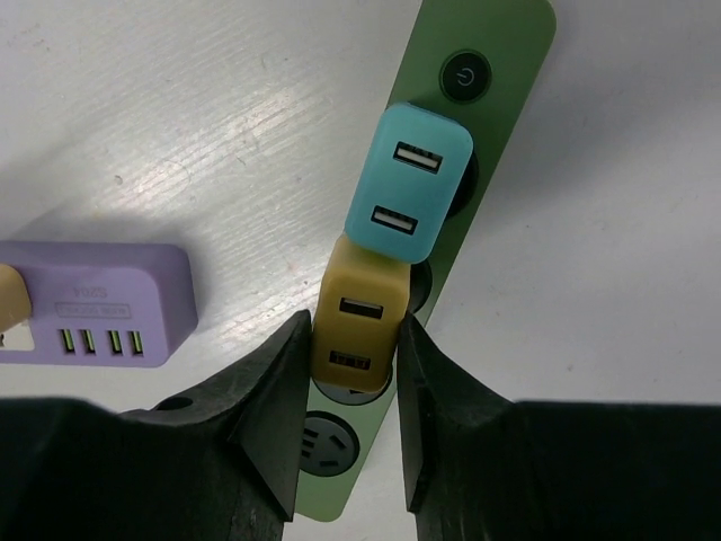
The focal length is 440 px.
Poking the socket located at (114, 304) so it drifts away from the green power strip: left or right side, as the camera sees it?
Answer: Right
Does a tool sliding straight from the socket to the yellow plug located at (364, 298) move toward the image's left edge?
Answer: No
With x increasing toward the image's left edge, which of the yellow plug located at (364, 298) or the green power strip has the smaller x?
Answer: The green power strip
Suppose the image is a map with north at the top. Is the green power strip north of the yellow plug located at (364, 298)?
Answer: Yes
